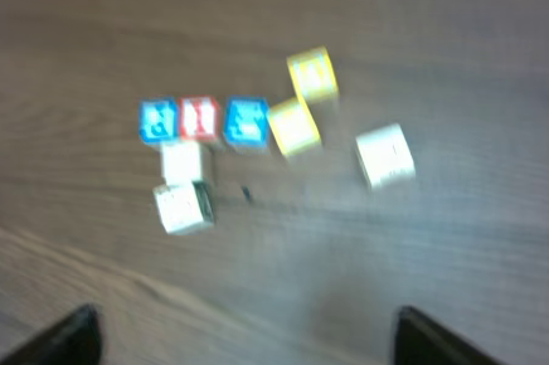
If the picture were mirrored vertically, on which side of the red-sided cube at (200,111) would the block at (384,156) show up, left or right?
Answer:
right
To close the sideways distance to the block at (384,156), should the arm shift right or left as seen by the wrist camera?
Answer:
right
